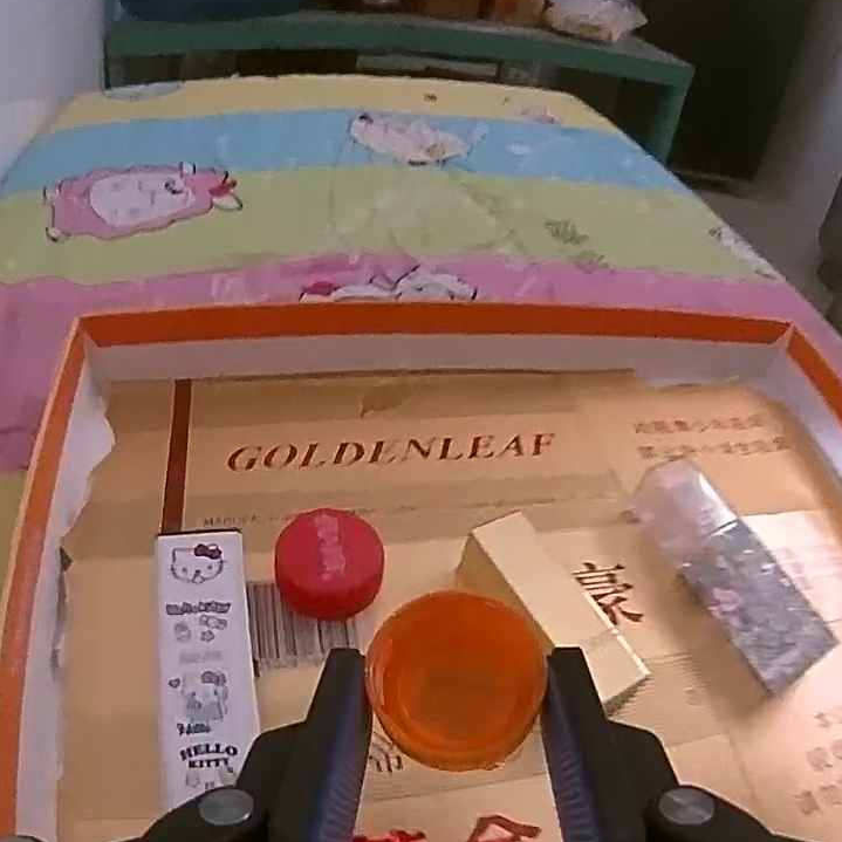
With col = 1 - int(2 * x / width), which index would the striped cartoon cloth at (x=258, y=193) get, column 1 or column 0?
Answer:
column 1
With x increasing to the right across the image, is the x-coordinate of the round orange translucent cup less than that of the red cap at (x=330, y=562)?
Answer:
no
With columns numbered from the left edge, is the column shift that would bring the white Hello Kitty box at (x=202, y=662) to the centre positive or negative?
Answer:
positive
